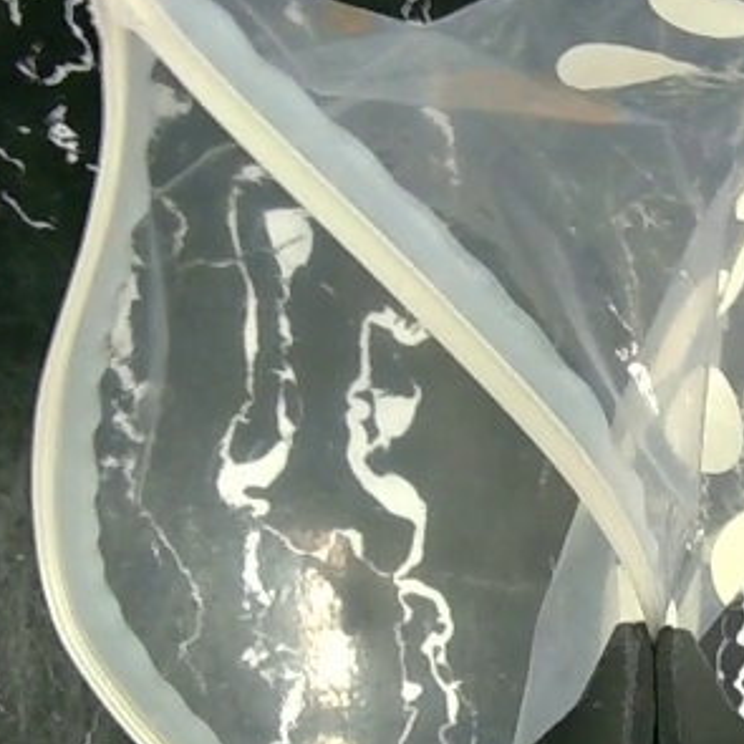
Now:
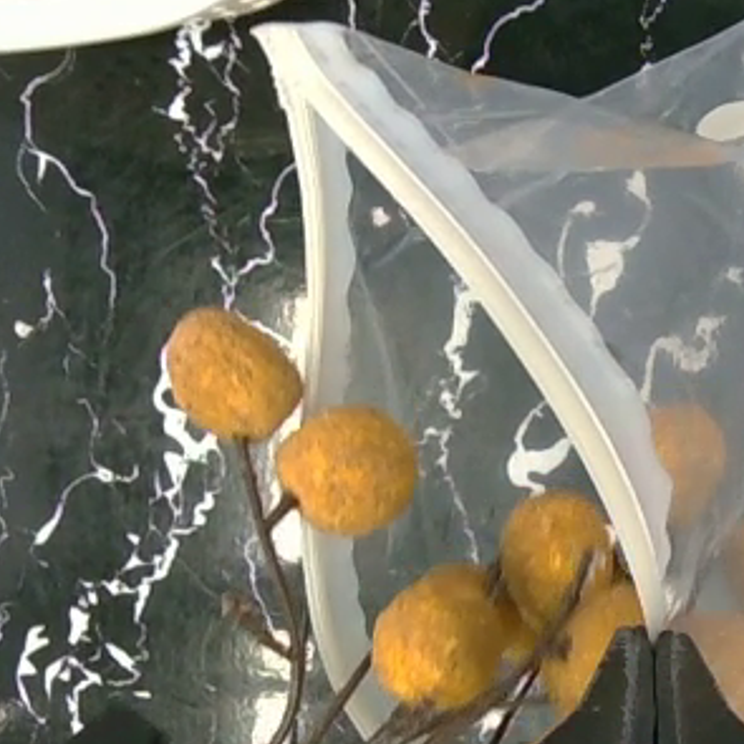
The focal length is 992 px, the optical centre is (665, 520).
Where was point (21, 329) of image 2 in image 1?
out of view
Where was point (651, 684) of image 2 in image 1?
on the gripper
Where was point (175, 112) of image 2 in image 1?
out of view
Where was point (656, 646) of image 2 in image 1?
on the gripper
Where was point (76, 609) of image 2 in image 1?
out of view
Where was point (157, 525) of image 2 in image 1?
out of view
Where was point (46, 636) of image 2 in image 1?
out of view
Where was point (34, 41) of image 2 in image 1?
out of view
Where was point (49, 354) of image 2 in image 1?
out of view
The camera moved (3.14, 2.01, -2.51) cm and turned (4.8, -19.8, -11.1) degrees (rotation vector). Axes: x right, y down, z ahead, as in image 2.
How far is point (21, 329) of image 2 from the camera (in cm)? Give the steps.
Match in image 1: out of view, so can't triangulate
Depth by eye ≈ 35.1 cm
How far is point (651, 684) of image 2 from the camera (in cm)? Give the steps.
Match in image 1: it moves with the camera, so can't triangulate
Depth by eye ≈ 12.0 cm
